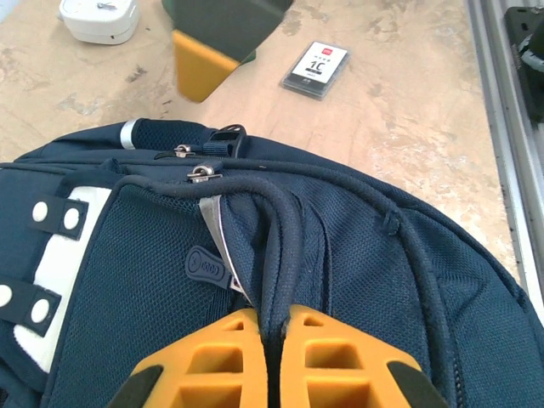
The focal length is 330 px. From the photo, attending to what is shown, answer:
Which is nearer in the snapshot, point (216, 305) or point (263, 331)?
point (263, 331)

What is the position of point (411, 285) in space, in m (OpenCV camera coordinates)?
(0.050, 0.029, 0.116)

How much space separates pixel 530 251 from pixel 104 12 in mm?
579

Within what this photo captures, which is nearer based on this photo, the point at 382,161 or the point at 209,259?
the point at 209,259

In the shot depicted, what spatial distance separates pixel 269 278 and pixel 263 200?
31 mm

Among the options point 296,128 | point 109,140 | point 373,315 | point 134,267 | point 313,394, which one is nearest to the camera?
point 313,394

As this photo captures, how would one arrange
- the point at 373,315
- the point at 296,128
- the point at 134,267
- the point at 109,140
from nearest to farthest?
the point at 373,315
the point at 134,267
the point at 109,140
the point at 296,128

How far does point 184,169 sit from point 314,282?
0.120m

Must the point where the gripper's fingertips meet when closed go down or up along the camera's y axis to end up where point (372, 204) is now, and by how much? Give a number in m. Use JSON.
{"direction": "up", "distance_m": 0.033}

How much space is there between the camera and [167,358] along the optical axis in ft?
0.216

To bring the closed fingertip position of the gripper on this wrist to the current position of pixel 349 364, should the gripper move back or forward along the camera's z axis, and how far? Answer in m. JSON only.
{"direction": "back", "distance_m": 0.025}

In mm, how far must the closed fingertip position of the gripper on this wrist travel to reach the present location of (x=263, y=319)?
15

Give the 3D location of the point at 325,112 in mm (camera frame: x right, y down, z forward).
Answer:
(66, -104, 386)

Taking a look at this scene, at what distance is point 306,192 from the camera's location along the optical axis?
136 mm

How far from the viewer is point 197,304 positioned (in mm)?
131

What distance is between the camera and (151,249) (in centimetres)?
14.6

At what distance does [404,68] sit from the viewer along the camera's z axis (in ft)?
1.357

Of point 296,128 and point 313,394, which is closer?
point 313,394

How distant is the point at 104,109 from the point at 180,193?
343 mm

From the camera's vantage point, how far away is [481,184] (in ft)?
1.073

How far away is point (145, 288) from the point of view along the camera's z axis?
0.141 metres

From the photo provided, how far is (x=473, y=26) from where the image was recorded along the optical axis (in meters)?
0.454

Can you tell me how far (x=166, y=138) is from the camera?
26.9cm

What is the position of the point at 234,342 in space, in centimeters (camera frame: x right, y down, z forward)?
(-0.7, 3.1, 7.2)

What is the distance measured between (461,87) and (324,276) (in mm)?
385

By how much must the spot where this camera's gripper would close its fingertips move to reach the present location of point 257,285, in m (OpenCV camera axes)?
(-0.004, -0.010, 0.003)

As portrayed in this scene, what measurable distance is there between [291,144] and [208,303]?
26.3 centimetres
